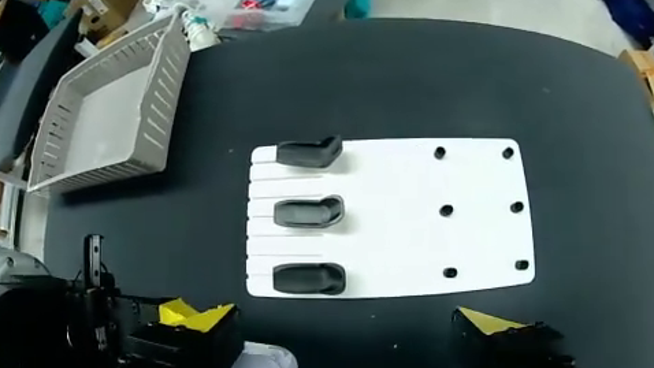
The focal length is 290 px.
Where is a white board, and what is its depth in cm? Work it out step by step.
Position in the image: (393, 244)
Opposite edges: (385, 139), (391, 295)
Size in the image = √((391 - 385)² + (295 - 139)²) = 156 px
True size ≈ 15.8 cm
Depth = focal length × true size / size in the image = 290 × 15.8 / 156 = 29.4 cm
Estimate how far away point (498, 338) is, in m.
0.076
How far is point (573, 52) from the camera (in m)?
0.317
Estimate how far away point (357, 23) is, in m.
0.348
